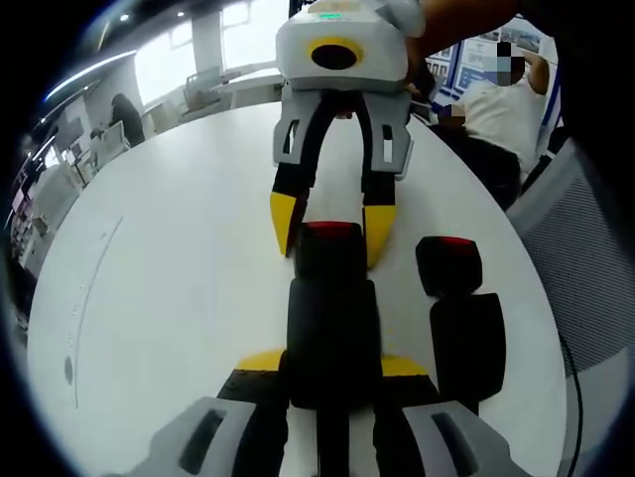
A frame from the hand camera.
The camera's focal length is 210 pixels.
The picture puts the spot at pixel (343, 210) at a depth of 20.5 centimetres.
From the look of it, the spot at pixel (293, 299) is 12.7 centimetres from the camera.
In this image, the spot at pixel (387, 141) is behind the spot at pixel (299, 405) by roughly 3.8 centimetres.
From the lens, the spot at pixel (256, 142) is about 30.4 centimetres away.
